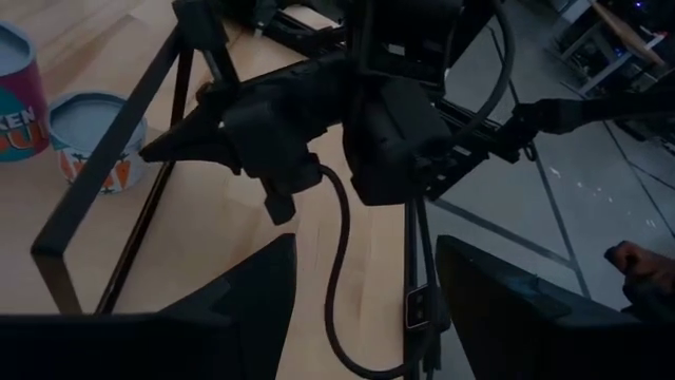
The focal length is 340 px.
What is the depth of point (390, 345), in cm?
37.6
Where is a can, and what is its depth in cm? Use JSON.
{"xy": [24, 136], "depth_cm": 26.4}
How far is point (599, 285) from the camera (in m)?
2.136
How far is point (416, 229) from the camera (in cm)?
49.8
